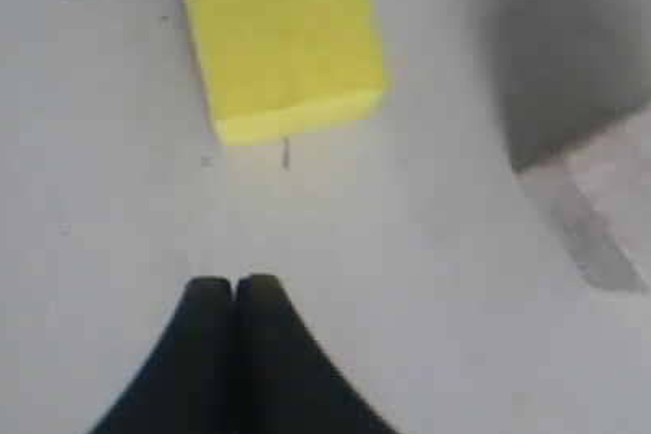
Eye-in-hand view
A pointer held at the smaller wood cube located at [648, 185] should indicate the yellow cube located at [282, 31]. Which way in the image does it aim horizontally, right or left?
left

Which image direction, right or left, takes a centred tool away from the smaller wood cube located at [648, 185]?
left

